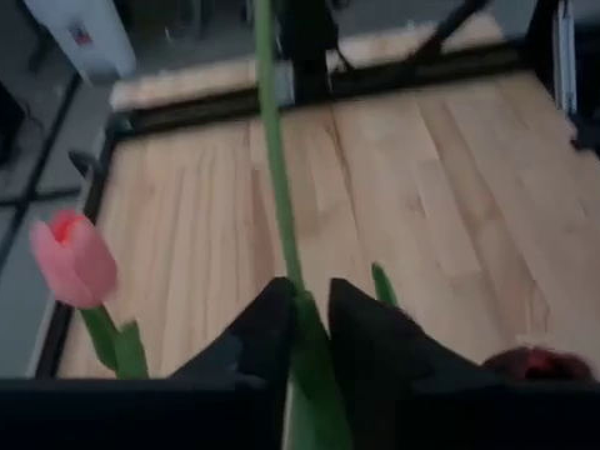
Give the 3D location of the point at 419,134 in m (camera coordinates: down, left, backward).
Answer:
(-0.139, -0.182, -0.631)

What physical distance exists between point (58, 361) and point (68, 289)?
395 millimetres

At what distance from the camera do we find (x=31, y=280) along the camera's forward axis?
159.6 cm

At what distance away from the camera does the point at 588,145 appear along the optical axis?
0.57 m

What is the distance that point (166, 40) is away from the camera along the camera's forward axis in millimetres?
2546

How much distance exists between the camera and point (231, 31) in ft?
8.21

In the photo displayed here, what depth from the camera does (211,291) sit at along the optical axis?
514 mm

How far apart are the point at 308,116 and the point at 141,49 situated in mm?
2303

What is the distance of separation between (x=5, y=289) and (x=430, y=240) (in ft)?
5.78

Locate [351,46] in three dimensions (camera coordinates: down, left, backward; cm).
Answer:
(-33.5, -9.6, -76.8)

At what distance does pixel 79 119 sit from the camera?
221.6 centimetres

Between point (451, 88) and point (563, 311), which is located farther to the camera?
point (451, 88)

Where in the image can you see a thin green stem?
(273,149)

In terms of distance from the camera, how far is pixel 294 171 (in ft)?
2.03

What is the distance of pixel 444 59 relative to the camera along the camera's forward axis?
27.60 inches

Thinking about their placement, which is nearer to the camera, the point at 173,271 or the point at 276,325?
the point at 276,325

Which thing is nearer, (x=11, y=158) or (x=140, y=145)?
(x=140, y=145)

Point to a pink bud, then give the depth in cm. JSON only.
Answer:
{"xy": [71, 258], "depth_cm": 16.1}

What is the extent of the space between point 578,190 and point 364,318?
0.57 m
